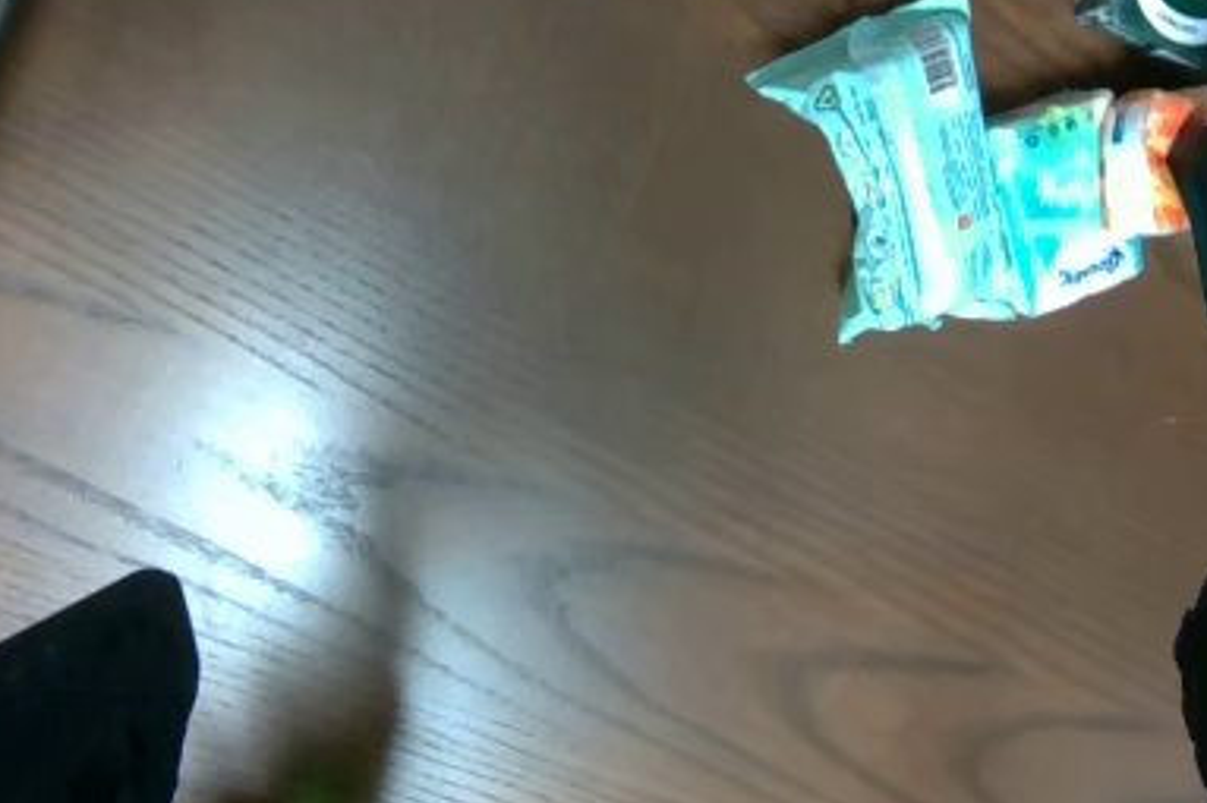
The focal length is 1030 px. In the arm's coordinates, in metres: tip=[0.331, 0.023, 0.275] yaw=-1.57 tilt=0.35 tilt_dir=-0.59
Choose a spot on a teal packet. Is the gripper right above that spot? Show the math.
Teal packet: pixel (877, 83)
Spot straight below the gripper: (520, 235)
Error right in the image ≈ 0.118 m
Error up in the image ≈ 0.055 m
Image right, in the arm's axes = (cos(yaw), sin(yaw)) = (cos(-1.57), sin(-1.57)) = (0.001, -1.000)
Image up, in the arm's axes = (-sin(yaw), cos(yaw)) = (1.000, 0.001)
Move = error right × image right + error up × image up = 0.118 × (0.001, -1.000) + 0.055 × (1.000, 0.001) = (0.055, -0.118) m
New position = tip + move = (0.331, 0.023) + (0.055, -0.118) = (0.386, -0.095) m
Length of the move = √(0.055² + (-0.118)²) = 0.130 m
Lined up (within 0.02 m)? 0.130 ≥ 0.02, so no
